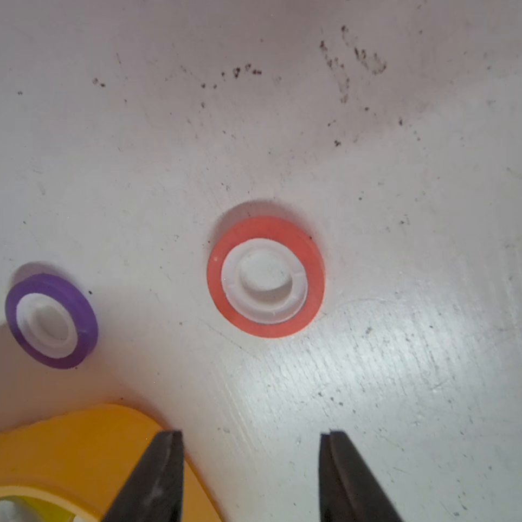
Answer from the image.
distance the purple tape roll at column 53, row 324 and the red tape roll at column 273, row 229 Roughly 5.8 inches.
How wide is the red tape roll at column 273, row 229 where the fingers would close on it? I'd estimate 2.2 inches.
